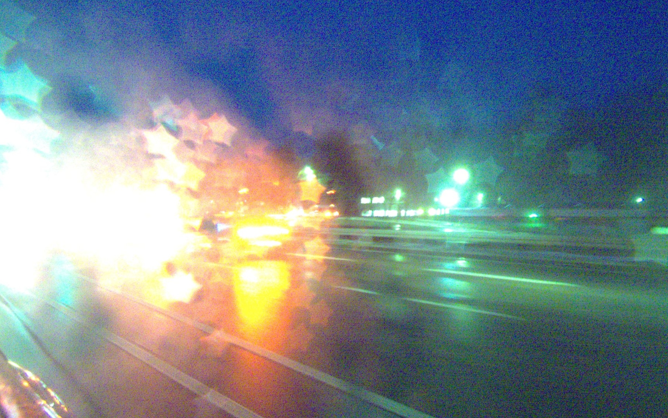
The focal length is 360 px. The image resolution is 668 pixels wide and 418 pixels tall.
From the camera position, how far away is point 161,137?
117 feet

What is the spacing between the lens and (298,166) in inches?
1743

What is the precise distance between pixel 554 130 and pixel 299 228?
30.1 m

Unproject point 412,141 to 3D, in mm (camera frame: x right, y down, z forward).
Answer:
(11382, -9596, 53318)

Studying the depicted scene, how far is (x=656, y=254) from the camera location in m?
10.4

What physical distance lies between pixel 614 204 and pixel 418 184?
28740 mm

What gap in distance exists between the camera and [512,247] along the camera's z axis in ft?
42.5

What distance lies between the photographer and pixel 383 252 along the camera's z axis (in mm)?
14402

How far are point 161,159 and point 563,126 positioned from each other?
39027 millimetres

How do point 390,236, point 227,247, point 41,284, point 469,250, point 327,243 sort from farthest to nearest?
point 327,243
point 390,236
point 469,250
point 227,247
point 41,284

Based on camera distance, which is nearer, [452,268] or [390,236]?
[452,268]

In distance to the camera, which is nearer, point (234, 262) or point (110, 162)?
point (234, 262)

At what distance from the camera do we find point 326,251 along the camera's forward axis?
583 inches

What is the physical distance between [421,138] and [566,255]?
42.8 m

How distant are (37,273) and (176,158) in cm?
2861

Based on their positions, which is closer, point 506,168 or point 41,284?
point 41,284

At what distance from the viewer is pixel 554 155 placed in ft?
119

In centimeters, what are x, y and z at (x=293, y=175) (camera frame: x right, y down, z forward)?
(-479, -383, 4341)

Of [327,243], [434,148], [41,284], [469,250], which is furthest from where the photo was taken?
[434,148]

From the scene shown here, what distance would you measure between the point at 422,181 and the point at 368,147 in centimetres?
2353

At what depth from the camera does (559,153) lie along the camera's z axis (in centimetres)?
3789

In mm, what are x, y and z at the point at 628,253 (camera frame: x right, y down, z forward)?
(8691, 1295, 10807)

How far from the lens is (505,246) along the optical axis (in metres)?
12.2
